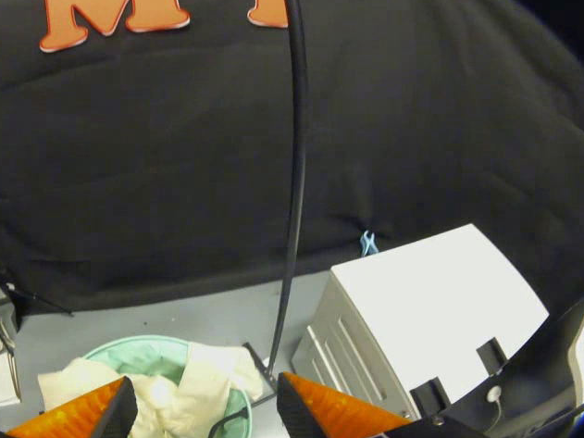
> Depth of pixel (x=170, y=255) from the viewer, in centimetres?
109.5 centimetres.
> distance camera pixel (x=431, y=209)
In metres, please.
1.605 metres.
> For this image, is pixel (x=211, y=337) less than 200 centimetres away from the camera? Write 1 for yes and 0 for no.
1
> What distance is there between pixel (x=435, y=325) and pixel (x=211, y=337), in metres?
0.933 metres.
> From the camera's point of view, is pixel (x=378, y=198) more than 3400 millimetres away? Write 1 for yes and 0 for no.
0
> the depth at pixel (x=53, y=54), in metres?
0.466 metres.
